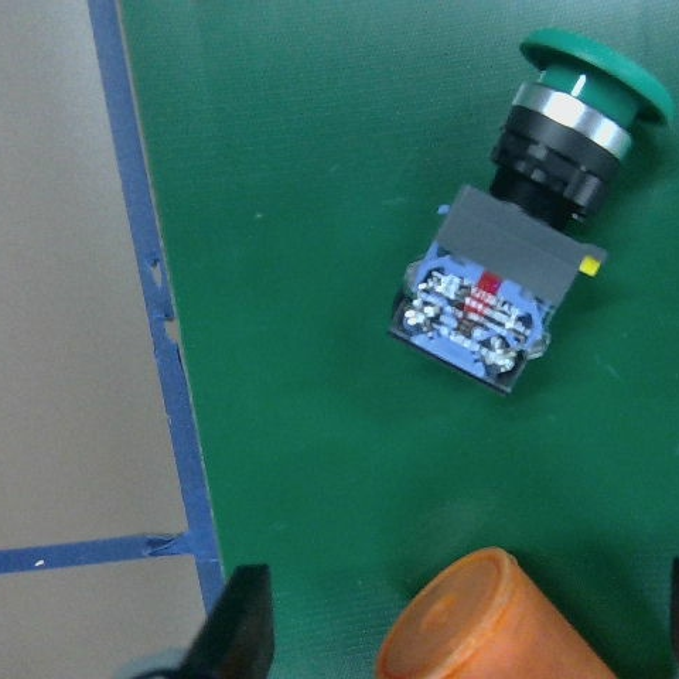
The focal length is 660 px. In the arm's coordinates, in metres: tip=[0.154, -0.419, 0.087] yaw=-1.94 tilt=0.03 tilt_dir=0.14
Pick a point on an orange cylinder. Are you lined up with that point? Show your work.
Orange cylinder: at (492, 623)
Spot straight below the gripper: (463, 547)
Error right in the picture ≈ 0.005 m
Error up in the picture ≈ -0.008 m
Picture right, in the arm's axes = (cos(yaw), sin(yaw)) = (cos(-1.94), sin(-1.94)) = (-0.361, -0.933)
Picture up, in the arm's axes = (-sin(yaw), cos(yaw)) = (0.933, -0.361)
Move = error right * picture right + error up * picture up = 0.005 * (-0.361, -0.933) + (-0.008) * (0.933, -0.361) = (-0.009, -0.002) m
New position = tip + move = (0.154, -0.419) + (-0.009, -0.002) = (0.145, -0.421) m
Distance to move = sqrt((-0.009)^2 + (-0.002)^2) = 0.009 m
Lined up (within 0.02 m)? 0.009 < 0.02, so yes
